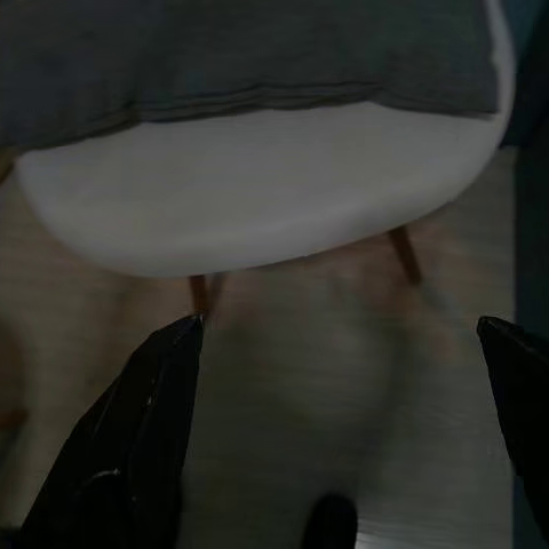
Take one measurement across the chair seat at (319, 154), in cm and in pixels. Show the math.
True span ≈ 38.8 cm
Edges: (61, 240), (513, 90)
Span in pixels = √((513 - 61)² + (240 - 90)²) = 476 px
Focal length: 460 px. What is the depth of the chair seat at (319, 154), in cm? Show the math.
Distance from the camera = focal length · true span / span in pixels = 460 · 38.8 / 476 = 37.5 cm
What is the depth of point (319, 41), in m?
0.325
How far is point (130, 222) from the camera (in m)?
0.393
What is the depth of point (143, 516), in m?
0.070
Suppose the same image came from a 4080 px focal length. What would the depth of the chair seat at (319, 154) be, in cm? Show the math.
Distance from the camera = focal length · true span / span in pixels = 4080 · 38.8 / 476 = 332.6 cm
